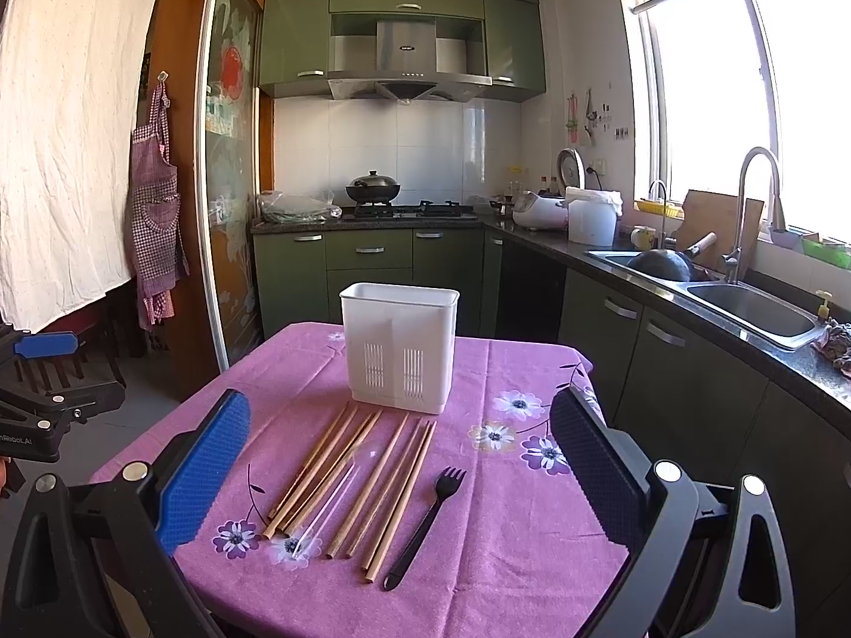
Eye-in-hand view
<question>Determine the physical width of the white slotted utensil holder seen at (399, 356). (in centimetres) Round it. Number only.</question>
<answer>14</answer>
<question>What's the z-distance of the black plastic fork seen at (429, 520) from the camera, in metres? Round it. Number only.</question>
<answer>0.30</answer>
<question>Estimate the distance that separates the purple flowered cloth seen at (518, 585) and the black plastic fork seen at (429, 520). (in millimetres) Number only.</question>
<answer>111</answer>
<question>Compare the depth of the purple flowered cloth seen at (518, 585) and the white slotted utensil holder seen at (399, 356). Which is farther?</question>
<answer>white slotted utensil holder</answer>
